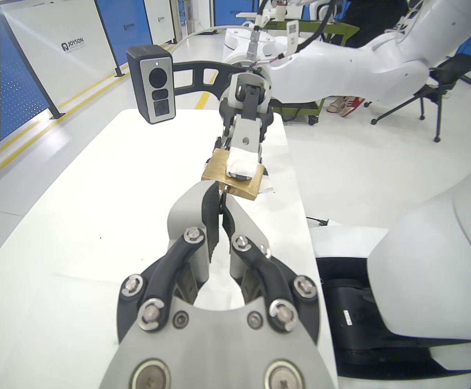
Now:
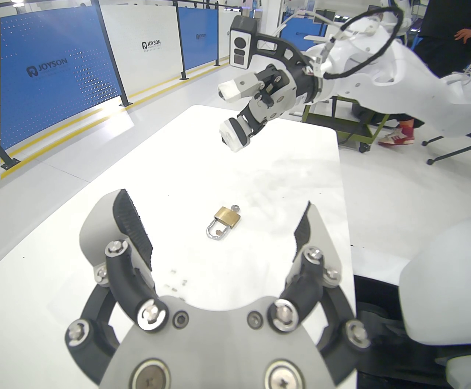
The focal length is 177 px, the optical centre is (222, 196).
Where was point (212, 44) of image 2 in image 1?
[144, 33]
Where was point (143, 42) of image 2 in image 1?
[63, 44]
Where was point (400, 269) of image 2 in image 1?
[366, 239]
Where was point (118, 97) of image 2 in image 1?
[46, 110]
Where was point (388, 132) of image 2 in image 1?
[332, 100]
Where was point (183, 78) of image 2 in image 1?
[118, 75]
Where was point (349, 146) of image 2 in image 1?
[299, 121]
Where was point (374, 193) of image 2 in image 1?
[329, 163]
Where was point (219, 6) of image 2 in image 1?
out of view
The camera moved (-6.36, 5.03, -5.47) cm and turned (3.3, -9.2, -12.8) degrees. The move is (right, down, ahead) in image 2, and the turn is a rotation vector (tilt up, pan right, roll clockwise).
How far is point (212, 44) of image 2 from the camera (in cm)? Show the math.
Match in image 1: (144, 33)
Lens distortion: too large to triangulate
Depth by eye ~ 361.9 cm
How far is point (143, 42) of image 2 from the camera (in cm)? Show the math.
Match in image 1: (63, 44)
Lens distortion: too large to triangulate
Depth by eye ~ 222.5 cm
